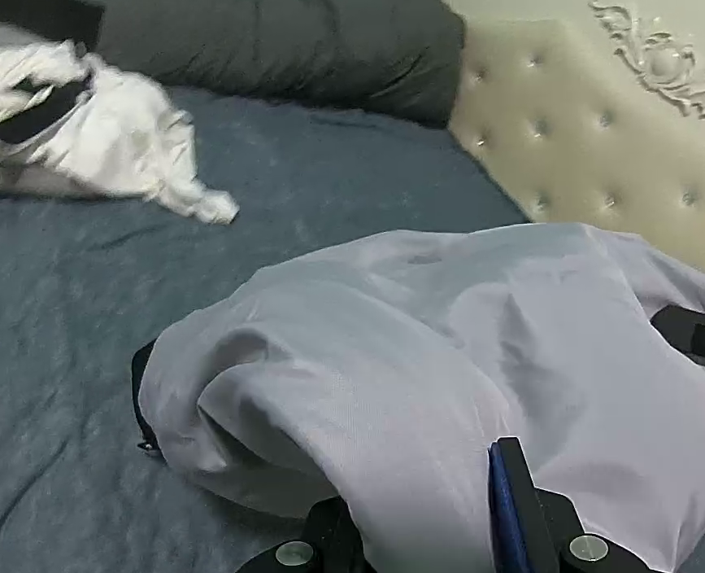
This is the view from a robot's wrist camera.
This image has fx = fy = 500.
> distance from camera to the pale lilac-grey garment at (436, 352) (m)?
0.138 m
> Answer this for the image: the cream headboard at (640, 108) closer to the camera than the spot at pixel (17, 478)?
Nope
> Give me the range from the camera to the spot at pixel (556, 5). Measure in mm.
756 mm
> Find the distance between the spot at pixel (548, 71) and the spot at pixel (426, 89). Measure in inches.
8.6 in
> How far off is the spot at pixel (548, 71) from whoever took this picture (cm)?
77.8 cm
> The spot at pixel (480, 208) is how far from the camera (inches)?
32.1 in
